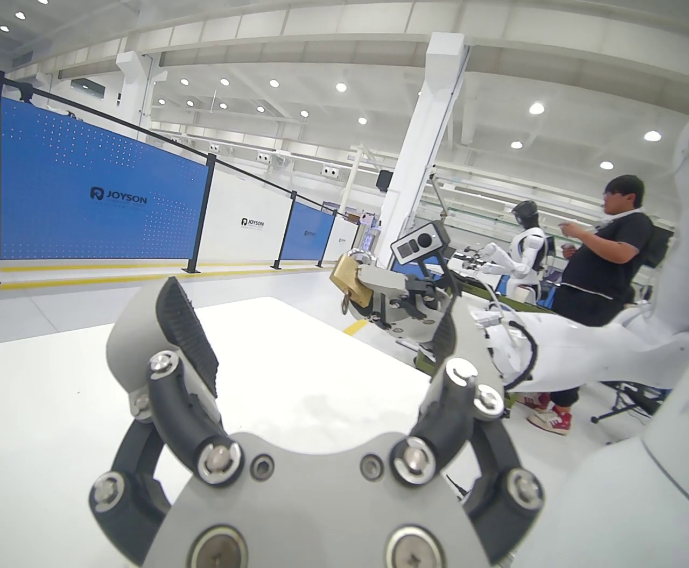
From the spot at pixel x=518, y=93 to the padlock at x=350, y=280 it is 8.13 m.
The distance from the camera to the spot at pixel x=300, y=214 is 3.92 m.
The spot at pixel x=300, y=214 lies at a distance from the spot at pixel x=232, y=21 of about 6.97 m.
Taking depth into account, the spot at pixel x=127, y=296 and the spot at pixel x=332, y=98 are 7.76 m apart.
When the padlock at x=350, y=280 and the spot at pixel x=127, y=296 are compared by camera distance, the farther is the spot at pixel x=127, y=296.
The camera sees the spot at pixel x=518, y=93 at a depth of 5.47 m.
In the real scene, the spot at pixel x=187, y=268 and the spot at pixel x=569, y=37 are separated by 7.87 m, point to point.
